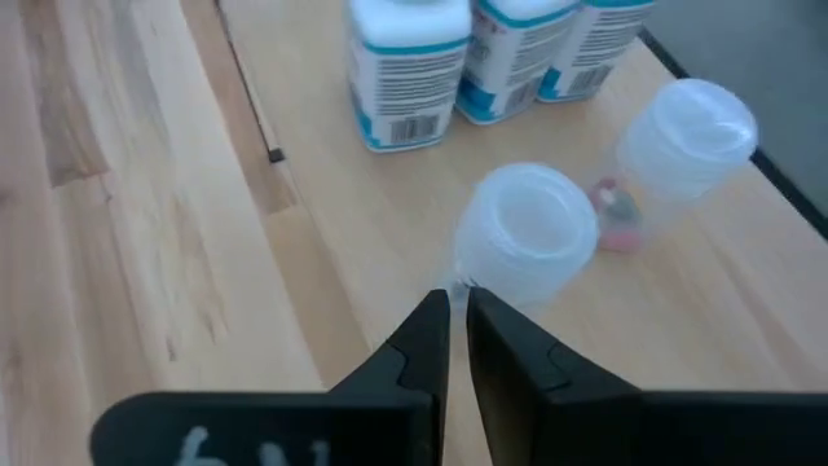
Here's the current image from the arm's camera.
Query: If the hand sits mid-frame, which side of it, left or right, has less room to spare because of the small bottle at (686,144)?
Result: right
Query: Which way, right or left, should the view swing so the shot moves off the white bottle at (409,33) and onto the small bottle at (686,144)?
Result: right
